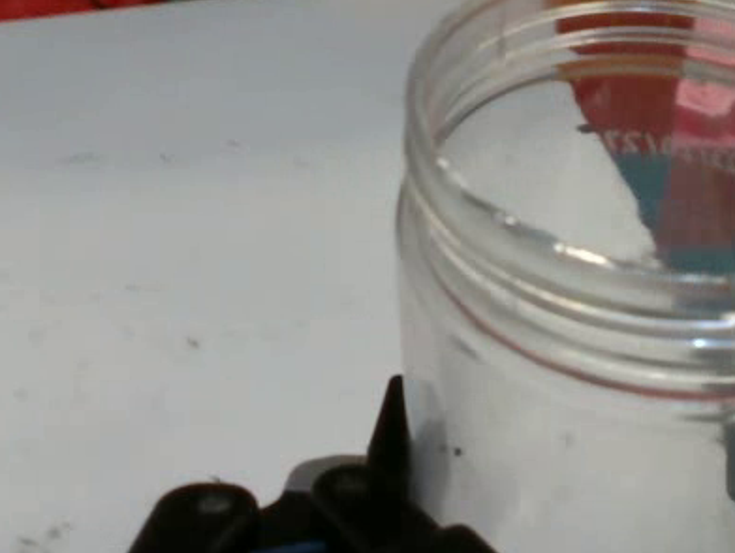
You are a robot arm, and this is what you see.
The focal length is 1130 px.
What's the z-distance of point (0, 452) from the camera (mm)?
approximately 518 millimetres
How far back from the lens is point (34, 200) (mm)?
approximately 644 millimetres
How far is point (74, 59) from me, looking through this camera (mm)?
approximately 748 millimetres
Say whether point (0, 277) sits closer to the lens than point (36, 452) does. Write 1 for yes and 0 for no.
0
